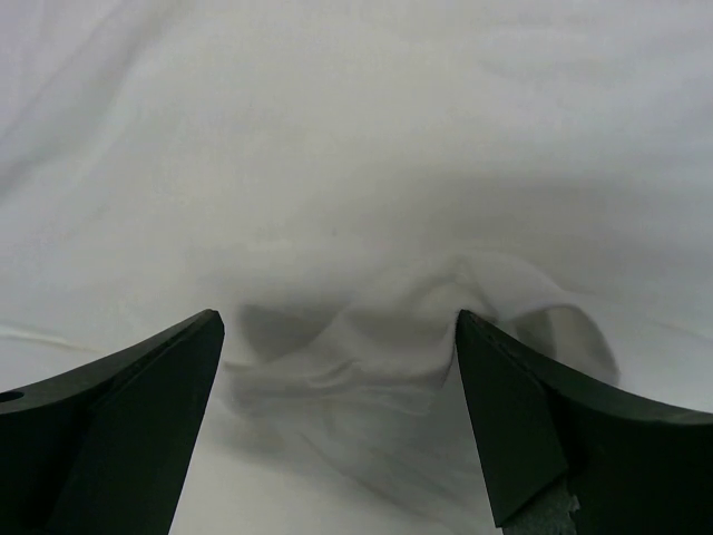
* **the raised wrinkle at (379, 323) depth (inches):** 6.3
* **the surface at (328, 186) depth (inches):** 6.1
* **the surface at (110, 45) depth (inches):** 6.4
